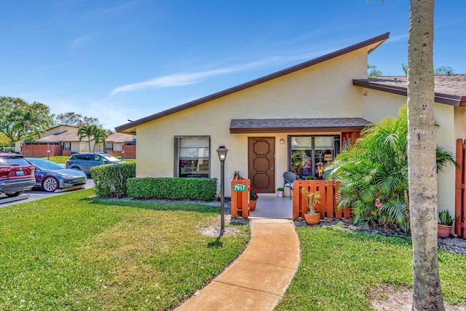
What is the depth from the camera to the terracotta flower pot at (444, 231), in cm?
503.5
